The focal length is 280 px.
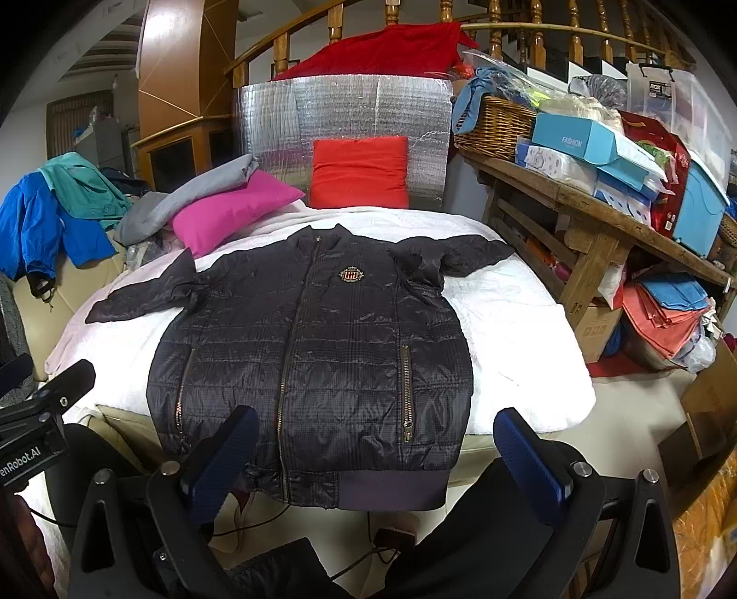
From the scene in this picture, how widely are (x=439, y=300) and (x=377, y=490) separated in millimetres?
325

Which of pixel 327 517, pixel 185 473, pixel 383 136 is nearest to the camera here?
pixel 185 473

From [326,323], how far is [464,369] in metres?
0.219

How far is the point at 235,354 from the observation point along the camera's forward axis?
0.392 m

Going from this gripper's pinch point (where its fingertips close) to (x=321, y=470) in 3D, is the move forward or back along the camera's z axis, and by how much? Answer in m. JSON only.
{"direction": "forward", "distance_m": 0.213}

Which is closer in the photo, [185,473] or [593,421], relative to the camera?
[185,473]

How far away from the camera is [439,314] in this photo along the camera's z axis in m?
0.456

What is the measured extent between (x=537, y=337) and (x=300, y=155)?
4.040ft

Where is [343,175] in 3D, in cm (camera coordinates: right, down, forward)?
(-11.6, -60.1, 104.0)

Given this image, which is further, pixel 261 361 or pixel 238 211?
pixel 238 211

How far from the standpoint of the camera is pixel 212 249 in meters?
0.701

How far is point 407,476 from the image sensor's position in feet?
1.153

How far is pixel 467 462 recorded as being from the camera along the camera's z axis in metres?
0.419

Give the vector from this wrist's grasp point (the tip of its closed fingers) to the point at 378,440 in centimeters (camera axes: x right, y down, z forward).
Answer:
(0.7, 11.2, 21.3)

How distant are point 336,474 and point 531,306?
0.493 metres

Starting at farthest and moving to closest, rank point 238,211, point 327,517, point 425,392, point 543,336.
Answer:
point 238,211, point 327,517, point 543,336, point 425,392

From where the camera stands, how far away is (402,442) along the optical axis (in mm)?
344

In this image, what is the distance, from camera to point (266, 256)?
63.1cm

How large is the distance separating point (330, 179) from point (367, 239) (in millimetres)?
538

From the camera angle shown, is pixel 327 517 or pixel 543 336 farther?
pixel 327 517

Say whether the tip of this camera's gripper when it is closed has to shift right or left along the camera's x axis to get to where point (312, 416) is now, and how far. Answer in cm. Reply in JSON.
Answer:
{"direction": "left", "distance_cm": 7.8}

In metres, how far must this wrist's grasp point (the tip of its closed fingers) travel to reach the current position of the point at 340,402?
0.240

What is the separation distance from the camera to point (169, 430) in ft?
1.111

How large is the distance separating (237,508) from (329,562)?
0.832 feet

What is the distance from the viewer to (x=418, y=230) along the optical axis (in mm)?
808

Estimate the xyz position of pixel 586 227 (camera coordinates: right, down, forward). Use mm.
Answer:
(533, -240, 530)

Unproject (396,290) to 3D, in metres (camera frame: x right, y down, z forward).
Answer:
(0.045, -0.061, 0.524)
